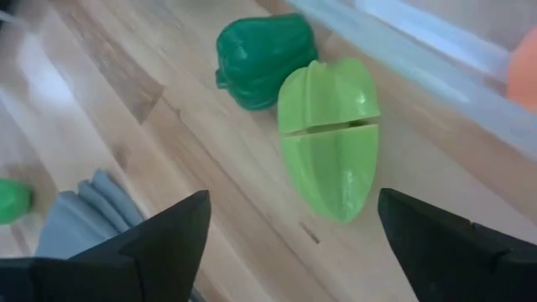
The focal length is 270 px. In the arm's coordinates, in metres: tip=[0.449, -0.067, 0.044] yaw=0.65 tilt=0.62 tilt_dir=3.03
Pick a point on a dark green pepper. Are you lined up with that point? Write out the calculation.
Dark green pepper: at (264, 58)
Where the gripper would land if lowered vertically: (311, 194)
Error right in the image ≈ -0.022 m
Error up in the image ≈ 0.067 m
Image right, in the arm's axes = (cos(yaw), sin(yaw)) = (cos(0.65), sin(0.65)) = (0.796, 0.605)
Image up, in the arm's axes = (-sin(yaw), cos(yaw)) = (-0.605, 0.796)
Move = error right × image right + error up × image up = -0.022 × (0.796, 0.605) + 0.067 × (-0.605, 0.796) = (-0.058, 0.040) m
New position = tip + move = (0.449, -0.067) + (-0.058, 0.040) = (0.391, -0.027) m
Distance to move = √((-0.058)² + 0.040²) = 0.070 m
Lined up (within 0.02 m)? 0.070 ≥ 0.02, so no
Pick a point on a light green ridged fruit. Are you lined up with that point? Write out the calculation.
Light green ridged fruit: at (331, 147)
Where the gripper would land if lowered vertically: (311, 194)
Error right in the image ≈ 0.009 m
Error up in the image ≈ 0.022 m
Image right, in the arm's axes = (cos(yaw), sin(yaw)) = (cos(0.65), sin(0.65)) = (0.796, 0.605)
Image up, in the arm's axes = (-sin(yaw), cos(yaw)) = (-0.605, 0.796)
Move = error right × image right + error up × image up = 0.009 × (0.796, 0.605) + 0.022 × (-0.605, 0.796) = (-0.006, 0.023) m
New position = tip + move = (0.449, -0.067) + (-0.006, 0.023) = (0.443, -0.044) m
Distance to move = √((-0.006)² + 0.023²) = 0.024 m
Lined up (within 0.02 m)? 0.024 ≥ 0.02, so no
